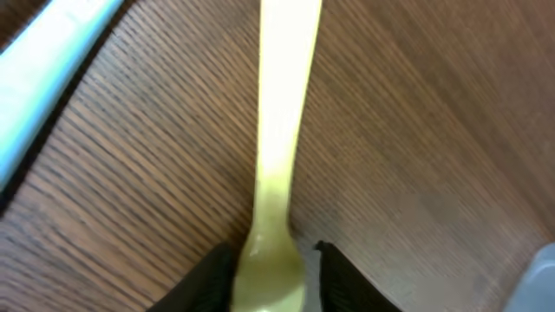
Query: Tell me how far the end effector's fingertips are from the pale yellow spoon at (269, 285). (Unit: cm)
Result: 1.2
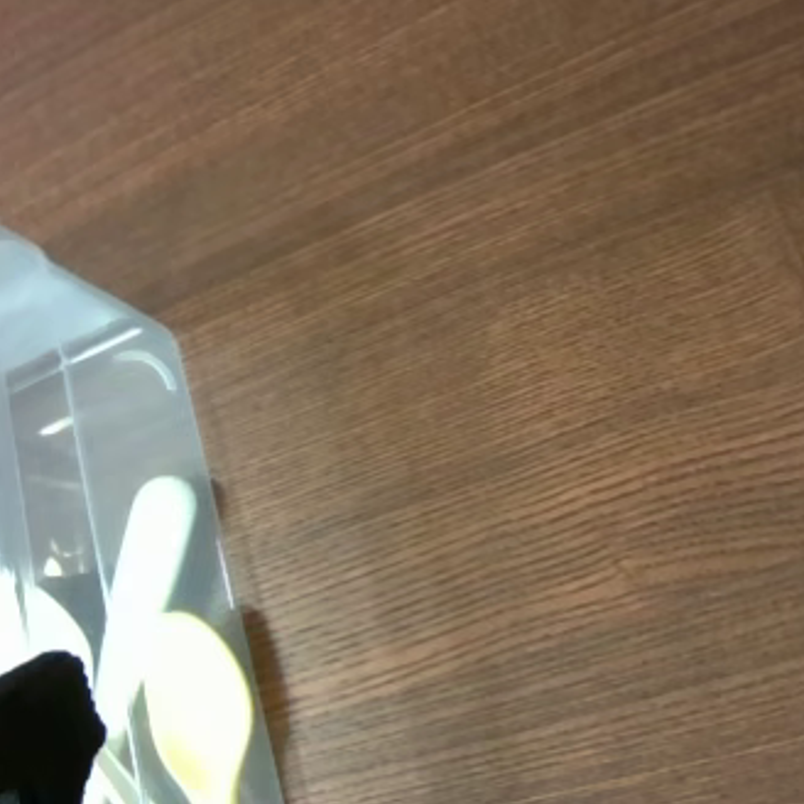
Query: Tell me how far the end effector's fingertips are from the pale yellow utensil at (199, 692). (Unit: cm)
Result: 18.4
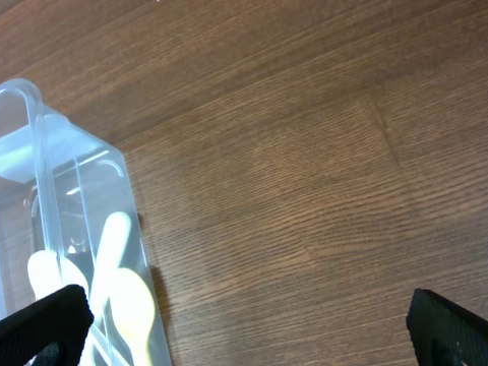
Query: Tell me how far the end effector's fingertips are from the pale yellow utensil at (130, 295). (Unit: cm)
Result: 17.9
